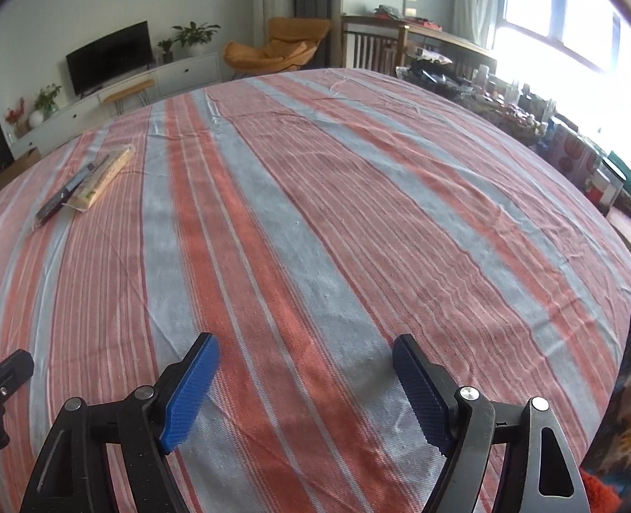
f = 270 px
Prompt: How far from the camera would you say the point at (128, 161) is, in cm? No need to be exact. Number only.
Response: 24

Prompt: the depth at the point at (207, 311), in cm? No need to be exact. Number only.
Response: 13

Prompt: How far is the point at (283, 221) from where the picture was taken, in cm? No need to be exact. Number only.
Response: 17

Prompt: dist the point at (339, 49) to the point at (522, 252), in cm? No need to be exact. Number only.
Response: 244

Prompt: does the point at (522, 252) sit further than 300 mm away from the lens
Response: No.

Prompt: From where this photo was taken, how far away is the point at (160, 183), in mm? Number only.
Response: 206

